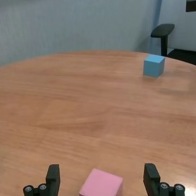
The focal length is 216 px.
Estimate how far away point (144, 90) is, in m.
0.369
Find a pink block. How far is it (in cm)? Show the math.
Pixel: (102, 189)
Opposite edges: (80, 189), (121, 189)
Apparent size = 121 - 80 = 41 px
Real size ≈ 3.7 cm
Depth = focal length × real size / apparent size = 216 × 3.7 / 41 = 19.5 cm
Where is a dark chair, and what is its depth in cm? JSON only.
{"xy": [163, 30], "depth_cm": 113.5}
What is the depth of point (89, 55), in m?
0.517
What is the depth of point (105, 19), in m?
0.860
